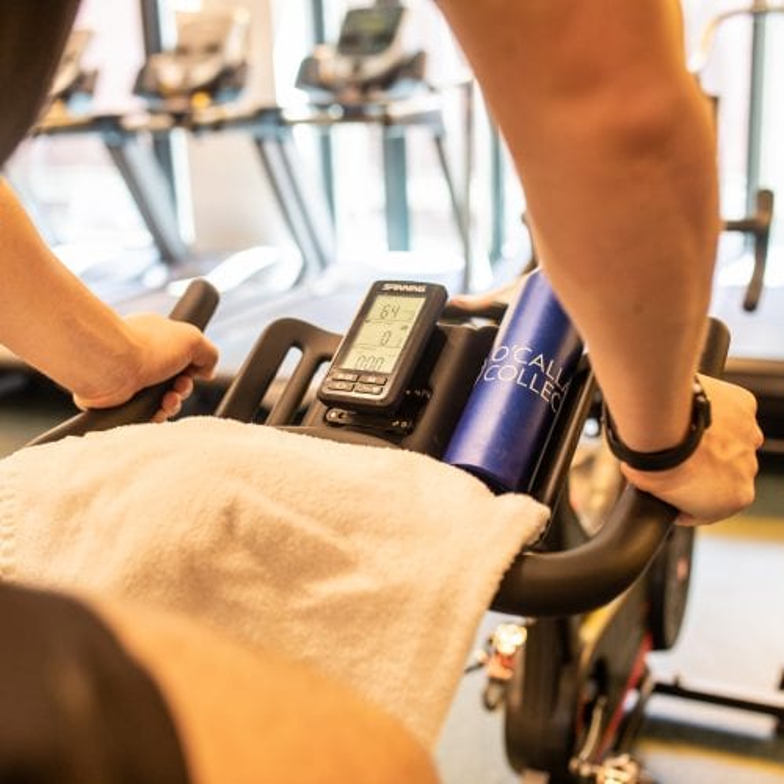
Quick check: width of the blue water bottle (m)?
0.07

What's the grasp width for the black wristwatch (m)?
0.07

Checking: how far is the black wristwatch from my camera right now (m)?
1.30

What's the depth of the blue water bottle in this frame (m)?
1.41

